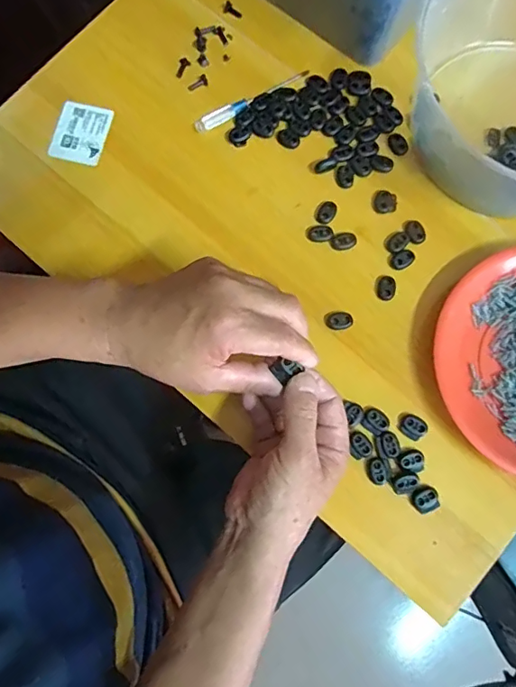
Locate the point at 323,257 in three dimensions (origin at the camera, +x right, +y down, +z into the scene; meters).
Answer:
(0.059, -0.077, 0.452)

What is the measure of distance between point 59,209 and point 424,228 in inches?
13.06

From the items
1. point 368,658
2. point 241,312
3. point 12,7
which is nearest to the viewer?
point 241,312

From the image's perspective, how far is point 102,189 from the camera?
46.4 cm

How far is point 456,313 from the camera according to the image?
0.42 meters

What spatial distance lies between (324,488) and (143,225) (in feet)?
0.91

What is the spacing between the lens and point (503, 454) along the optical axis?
0.40m

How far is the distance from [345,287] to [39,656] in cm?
34.3

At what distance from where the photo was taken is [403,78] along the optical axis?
478 millimetres

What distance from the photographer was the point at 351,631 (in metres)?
0.96

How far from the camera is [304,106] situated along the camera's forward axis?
1.561 feet

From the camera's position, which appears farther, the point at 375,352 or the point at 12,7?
the point at 12,7

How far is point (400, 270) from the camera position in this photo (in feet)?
1.46

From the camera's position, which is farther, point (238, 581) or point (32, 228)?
point (32, 228)

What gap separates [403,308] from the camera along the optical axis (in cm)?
44.0

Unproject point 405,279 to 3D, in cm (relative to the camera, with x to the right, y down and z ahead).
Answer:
(13.0, -5.7, 44.4)

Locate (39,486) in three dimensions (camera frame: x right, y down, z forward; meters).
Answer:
(-0.167, 0.109, 0.386)

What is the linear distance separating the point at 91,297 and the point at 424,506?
0.30 metres

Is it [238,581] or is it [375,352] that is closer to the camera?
[238,581]

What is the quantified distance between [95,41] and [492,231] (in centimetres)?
41.9

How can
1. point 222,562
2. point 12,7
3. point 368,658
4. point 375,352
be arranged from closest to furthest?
1. point 222,562
2. point 375,352
3. point 12,7
4. point 368,658

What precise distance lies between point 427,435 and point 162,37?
0.45m

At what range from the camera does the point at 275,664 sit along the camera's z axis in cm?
98.8
